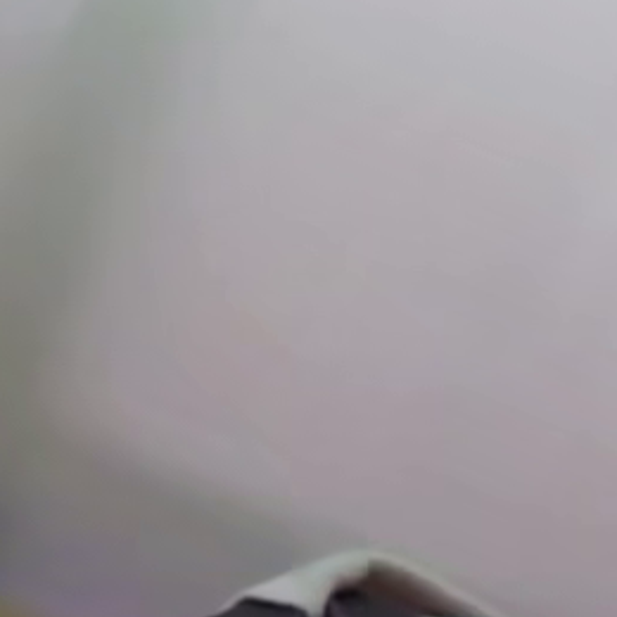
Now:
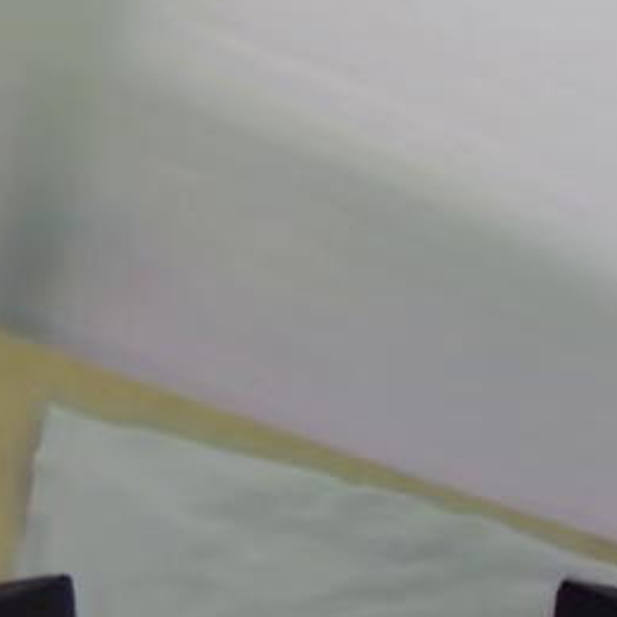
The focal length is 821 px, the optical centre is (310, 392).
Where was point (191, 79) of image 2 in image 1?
[94, 422]
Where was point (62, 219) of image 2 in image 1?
[1, 511]
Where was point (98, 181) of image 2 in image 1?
[28, 487]
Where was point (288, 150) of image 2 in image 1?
[157, 474]
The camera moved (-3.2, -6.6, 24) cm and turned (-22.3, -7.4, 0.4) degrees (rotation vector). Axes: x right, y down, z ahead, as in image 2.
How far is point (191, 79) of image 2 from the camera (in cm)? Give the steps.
Match in image 1: (94, 422)
Lens distortion: too large to triangulate
Depth ≈ 48.1 cm
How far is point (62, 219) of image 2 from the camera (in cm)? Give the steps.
Match in image 1: (1, 511)
Lens distortion: too large to triangulate
Depth ≈ 54.5 cm
